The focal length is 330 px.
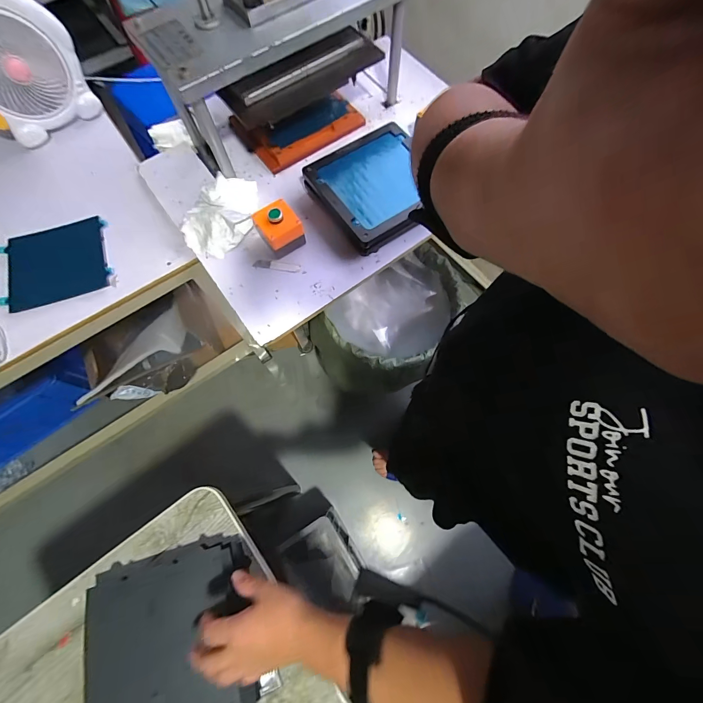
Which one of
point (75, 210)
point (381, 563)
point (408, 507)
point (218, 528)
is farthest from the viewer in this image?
point (408, 507)

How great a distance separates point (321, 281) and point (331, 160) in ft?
0.83

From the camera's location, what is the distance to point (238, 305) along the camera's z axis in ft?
2.08

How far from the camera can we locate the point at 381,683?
0.898 feet

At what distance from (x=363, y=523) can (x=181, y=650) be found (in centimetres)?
72.9

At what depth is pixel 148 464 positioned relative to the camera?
122.0 cm

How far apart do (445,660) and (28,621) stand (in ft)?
1.85

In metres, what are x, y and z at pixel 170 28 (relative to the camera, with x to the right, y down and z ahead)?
(-0.298, -0.533, 0.551)

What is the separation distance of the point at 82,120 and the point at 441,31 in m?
0.93

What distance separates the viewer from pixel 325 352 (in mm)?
1082

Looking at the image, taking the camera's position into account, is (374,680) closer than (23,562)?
Yes

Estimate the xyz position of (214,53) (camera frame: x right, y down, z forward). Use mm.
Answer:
(-220, -477, 534)

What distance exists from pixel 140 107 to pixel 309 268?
934 millimetres

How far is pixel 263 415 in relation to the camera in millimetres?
1202

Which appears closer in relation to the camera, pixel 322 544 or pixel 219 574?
pixel 219 574

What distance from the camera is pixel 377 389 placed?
1.02 m

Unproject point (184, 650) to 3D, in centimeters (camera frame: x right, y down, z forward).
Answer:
(-20.8, 37.3, 41.7)

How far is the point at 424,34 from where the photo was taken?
0.88 metres

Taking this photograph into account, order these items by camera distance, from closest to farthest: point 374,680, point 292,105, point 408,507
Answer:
point 374,680
point 292,105
point 408,507

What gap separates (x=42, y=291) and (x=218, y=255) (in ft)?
1.28

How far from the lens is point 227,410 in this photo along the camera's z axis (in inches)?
47.96

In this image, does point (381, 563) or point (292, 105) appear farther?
point (381, 563)

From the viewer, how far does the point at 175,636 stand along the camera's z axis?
424 mm
